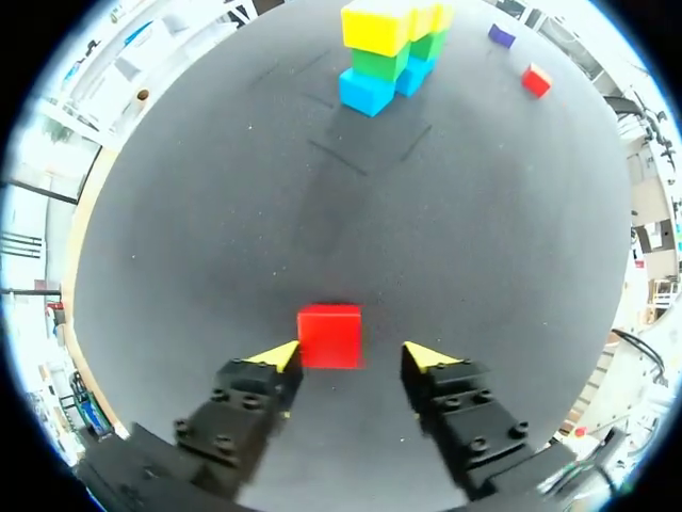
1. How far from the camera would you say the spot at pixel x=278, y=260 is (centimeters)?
13.7 centimeters.
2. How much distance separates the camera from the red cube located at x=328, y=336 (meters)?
0.103 meters.
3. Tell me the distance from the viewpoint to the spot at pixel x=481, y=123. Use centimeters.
14.0 centimeters.
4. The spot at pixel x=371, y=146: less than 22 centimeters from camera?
Yes.
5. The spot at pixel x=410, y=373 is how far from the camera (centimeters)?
8.8 centimeters.
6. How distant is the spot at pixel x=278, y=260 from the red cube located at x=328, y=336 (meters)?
0.061 meters.
